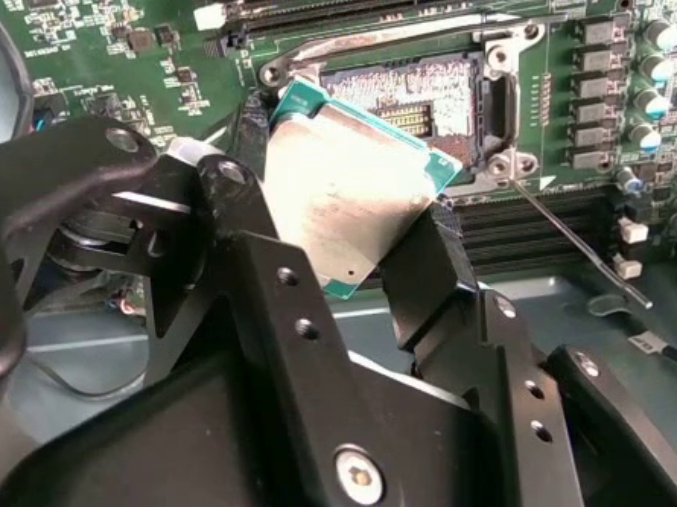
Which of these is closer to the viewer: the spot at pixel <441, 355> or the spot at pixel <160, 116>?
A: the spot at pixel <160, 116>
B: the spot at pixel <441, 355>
B

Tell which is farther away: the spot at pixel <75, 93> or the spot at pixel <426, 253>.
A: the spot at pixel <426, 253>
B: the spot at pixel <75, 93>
B

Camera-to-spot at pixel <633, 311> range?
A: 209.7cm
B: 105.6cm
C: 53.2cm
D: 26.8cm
D

